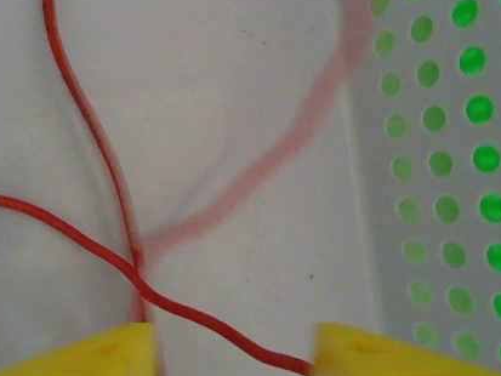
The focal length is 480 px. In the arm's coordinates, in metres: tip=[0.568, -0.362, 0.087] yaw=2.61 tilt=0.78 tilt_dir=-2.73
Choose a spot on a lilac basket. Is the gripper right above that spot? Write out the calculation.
Lilac basket: at (455, 118)
Spot straight below the gripper: (145, 314)
Offset right in the image: about 0.080 m
Offset up in the image: about 0.056 m
Image right, in the arm's axes = (cos(yaw), sin(yaw)) = (cos(2.61), sin(2.61)) = (-0.862, 0.507)
Image up, in the arm's axes = (-sin(yaw), cos(yaw)) = (-0.507, -0.862)
Move = offset right * image right + offset up * image up = 0.080 * (-0.862, 0.507) + 0.056 * (-0.507, -0.862) = (-0.097, -0.008) m
New position = tip + move = (0.568, -0.362) + (-0.097, -0.008) = (0.471, -0.370) m
Length of the move = sqrt((-0.097)^2 + (-0.008)^2) = 0.097 m
Lined up (within 0.02 m)? 0.097 >= 0.02, so no
